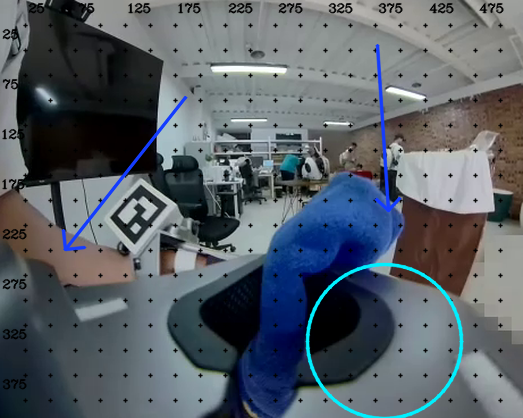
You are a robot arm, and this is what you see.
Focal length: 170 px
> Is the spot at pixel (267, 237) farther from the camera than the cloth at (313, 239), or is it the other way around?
spot at pixel (267, 237)
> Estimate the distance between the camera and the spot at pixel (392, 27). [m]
0.95
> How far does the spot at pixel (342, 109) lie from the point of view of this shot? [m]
3.97
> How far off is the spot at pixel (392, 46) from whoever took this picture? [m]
1.40
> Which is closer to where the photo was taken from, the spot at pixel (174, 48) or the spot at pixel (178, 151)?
spot at pixel (174, 48)
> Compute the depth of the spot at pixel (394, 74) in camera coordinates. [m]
2.17
